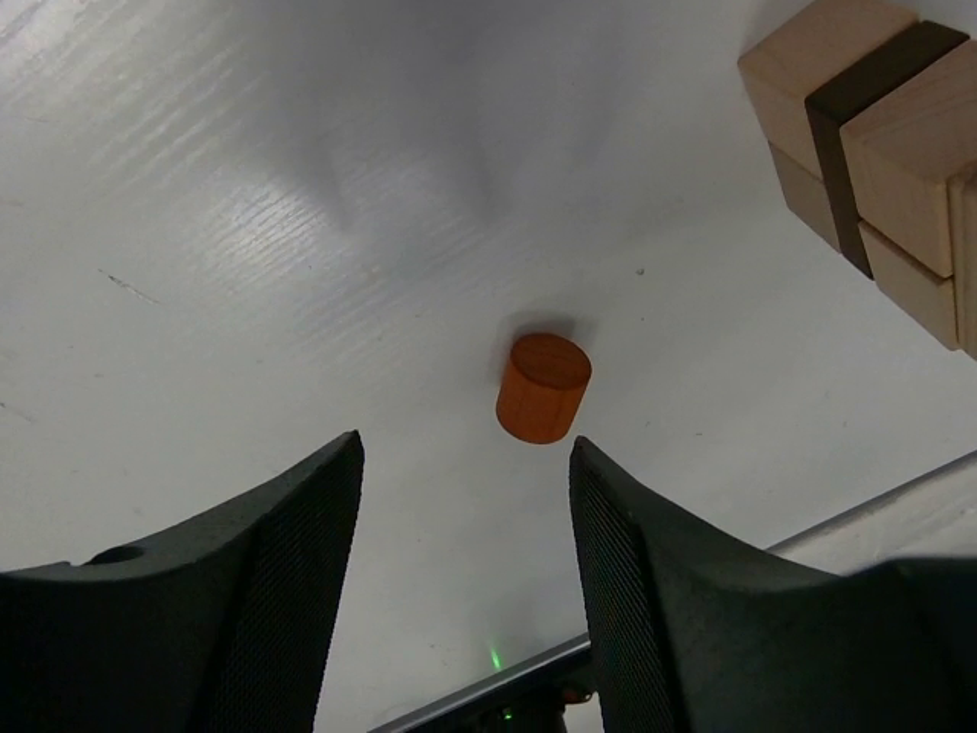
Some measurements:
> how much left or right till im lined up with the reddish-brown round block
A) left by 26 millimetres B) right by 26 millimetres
B
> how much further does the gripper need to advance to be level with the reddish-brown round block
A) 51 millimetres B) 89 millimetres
A
